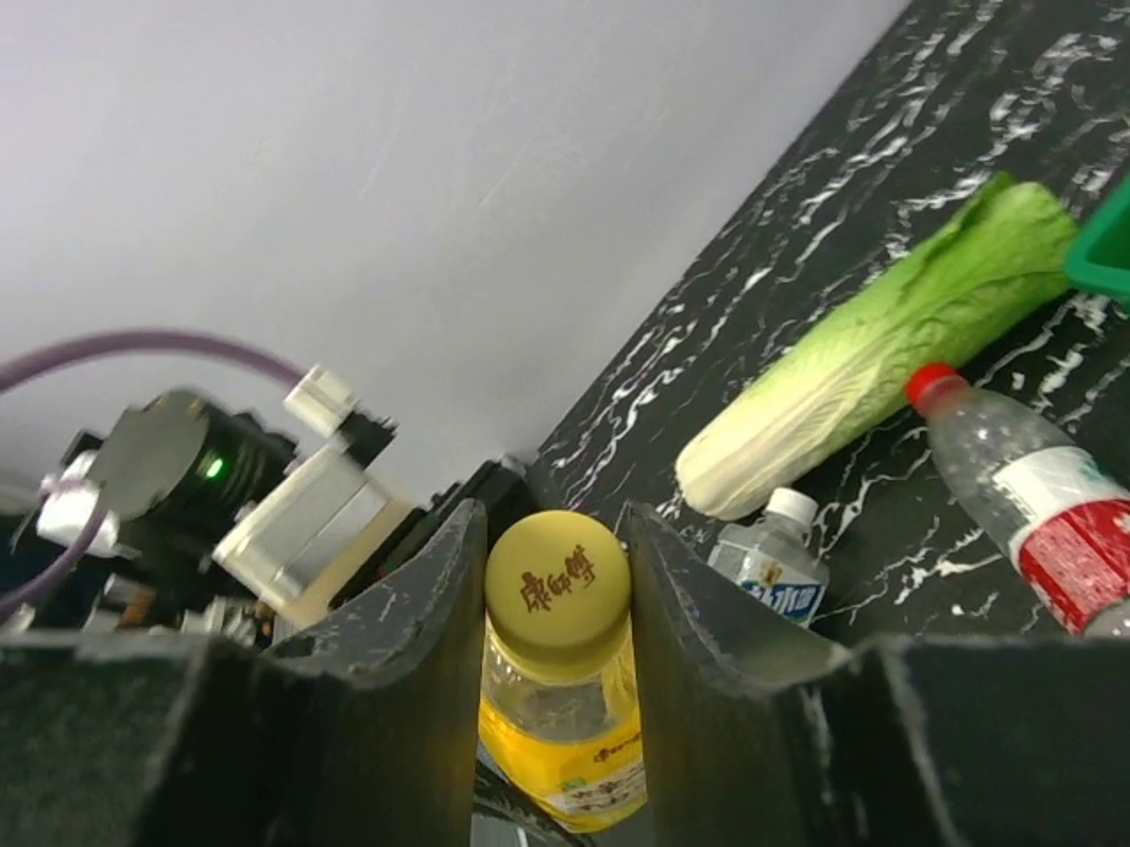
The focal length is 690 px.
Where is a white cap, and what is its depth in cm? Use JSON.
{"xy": [790, 503], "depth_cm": 45.5}
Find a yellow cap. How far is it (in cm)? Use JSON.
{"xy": [558, 577], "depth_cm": 12.6}
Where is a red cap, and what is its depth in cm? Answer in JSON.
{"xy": [936, 371], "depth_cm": 42.3}
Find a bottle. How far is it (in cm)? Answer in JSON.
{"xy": [1033, 489], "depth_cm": 33.0}
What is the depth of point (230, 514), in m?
0.265
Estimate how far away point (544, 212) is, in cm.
74.1
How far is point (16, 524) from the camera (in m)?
0.711
